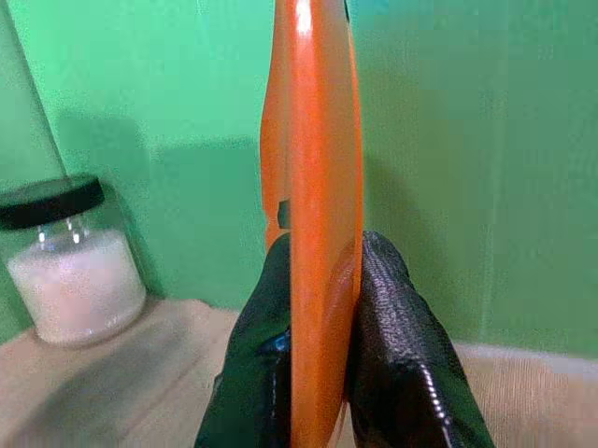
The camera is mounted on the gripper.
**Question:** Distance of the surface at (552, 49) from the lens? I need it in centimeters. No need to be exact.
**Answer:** 21

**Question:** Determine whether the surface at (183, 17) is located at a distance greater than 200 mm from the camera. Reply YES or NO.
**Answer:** YES

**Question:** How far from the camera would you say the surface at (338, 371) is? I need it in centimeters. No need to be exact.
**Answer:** 6

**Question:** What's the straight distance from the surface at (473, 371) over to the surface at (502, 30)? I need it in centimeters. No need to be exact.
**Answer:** 24

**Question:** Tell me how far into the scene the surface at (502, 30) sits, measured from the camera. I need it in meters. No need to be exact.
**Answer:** 0.22

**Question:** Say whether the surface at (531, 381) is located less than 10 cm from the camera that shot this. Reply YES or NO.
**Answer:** NO

